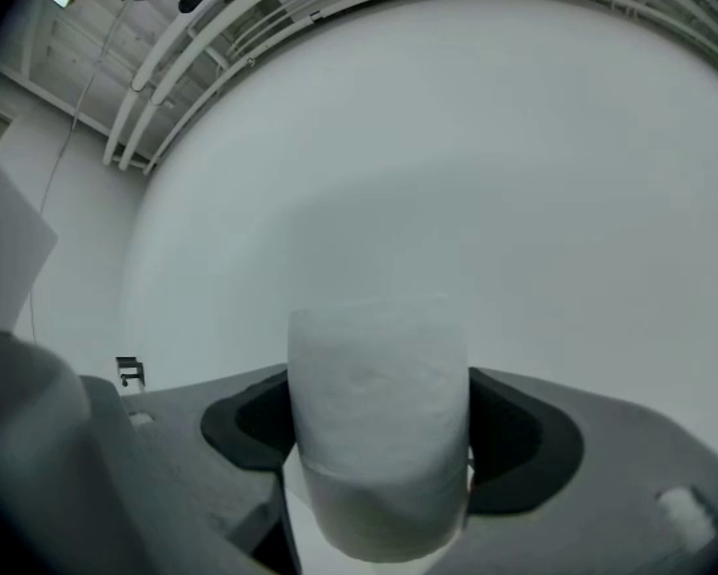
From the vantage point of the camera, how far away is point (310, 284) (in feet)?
0.861

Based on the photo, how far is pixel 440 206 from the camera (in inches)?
8.26

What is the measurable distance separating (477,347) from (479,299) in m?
0.048

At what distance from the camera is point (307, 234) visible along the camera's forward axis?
0.911 feet

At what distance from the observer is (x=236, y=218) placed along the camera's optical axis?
36.1 centimetres

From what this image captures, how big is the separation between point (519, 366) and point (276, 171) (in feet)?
1.572

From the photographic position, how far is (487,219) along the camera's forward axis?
187mm

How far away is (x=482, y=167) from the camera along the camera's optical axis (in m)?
0.194

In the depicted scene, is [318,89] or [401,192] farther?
[318,89]

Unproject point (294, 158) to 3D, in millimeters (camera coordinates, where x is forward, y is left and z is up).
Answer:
(323, 126, 240)

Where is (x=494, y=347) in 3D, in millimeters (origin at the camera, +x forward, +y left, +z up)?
(170, -134, -62)

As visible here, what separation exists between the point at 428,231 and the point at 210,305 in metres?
0.414

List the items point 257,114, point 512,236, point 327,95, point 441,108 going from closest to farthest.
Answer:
point 512,236 → point 441,108 → point 327,95 → point 257,114

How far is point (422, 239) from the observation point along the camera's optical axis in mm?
213

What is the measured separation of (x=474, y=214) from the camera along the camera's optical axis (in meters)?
0.193

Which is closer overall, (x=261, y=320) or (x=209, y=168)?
(x=261, y=320)

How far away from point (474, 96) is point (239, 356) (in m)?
0.577
